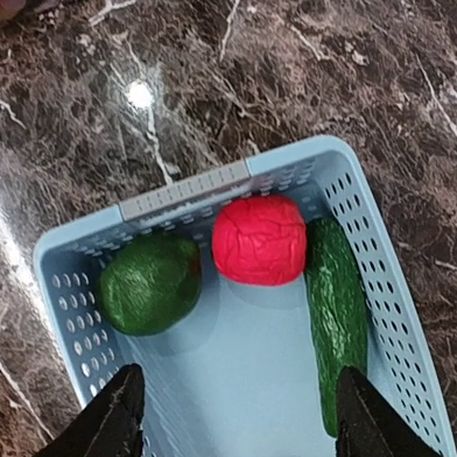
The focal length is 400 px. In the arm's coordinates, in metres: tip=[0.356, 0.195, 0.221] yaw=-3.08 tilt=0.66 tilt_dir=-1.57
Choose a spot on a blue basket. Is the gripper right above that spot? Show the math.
Blue basket: at (232, 393)
Where the gripper would land: (229, 310)
Error right in the picture ≈ 0.002 m
Error up in the picture ≈ -0.067 m
Picture right, in the arm's axes = (cos(yaw), sin(yaw)) = (cos(-3.08), sin(-3.08)) = (-0.998, -0.062)
Picture up, in the arm's axes = (-sin(yaw), cos(yaw)) = (0.062, -0.998)
Move = error right * picture right + error up * picture up = 0.002 * (-0.998, -0.062) + (-0.067) * (0.062, -0.998) = (-0.006, 0.067) m
New position = tip + move = (0.356, 0.195) + (-0.006, 0.067) = (0.350, 0.262) m
Length of the move = sqrt((-0.006)^2 + 0.067^2) = 0.067 m
Lined up (within 0.02 m)? 0.067 >= 0.02, so no
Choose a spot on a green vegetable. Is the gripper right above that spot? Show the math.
Green vegetable: at (334, 279)
Where the gripper would land: (229, 310)
Error right in the picture ≈ 0.072 m
Error up in the picture ≈ 0.024 m
Picture right, in the arm's axes = (cos(yaw), sin(yaw)) = (cos(-3.08), sin(-3.08)) = (-0.998, -0.062)
Picture up, in the arm's axes = (-sin(yaw), cos(yaw)) = (0.062, -0.998)
Move = error right * picture right + error up * picture up = 0.072 * (-0.998, -0.062) + 0.024 * (0.062, -0.998) = (-0.070, -0.028) m
New position = tip + move = (0.356, 0.195) + (-0.070, -0.028) = (0.286, 0.167) m
Length of the move = sqrt((-0.070)^2 + (-0.028)^2) = 0.075 m
Lined up (within 0.02 m)? 0.075 >= 0.02, so no
